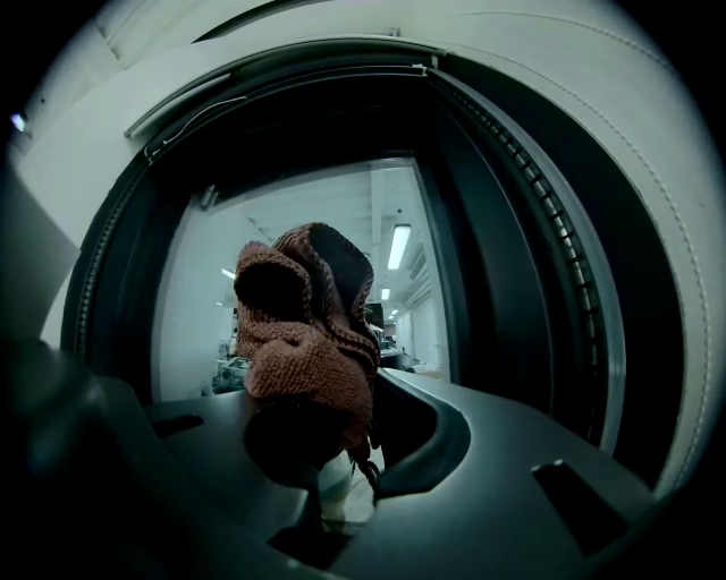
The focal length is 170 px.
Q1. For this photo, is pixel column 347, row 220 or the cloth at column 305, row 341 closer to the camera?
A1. the cloth at column 305, row 341

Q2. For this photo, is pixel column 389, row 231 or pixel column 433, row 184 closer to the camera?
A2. pixel column 433, row 184

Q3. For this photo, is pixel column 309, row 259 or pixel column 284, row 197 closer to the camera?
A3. pixel column 309, row 259

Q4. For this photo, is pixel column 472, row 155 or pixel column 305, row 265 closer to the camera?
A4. pixel column 305, row 265

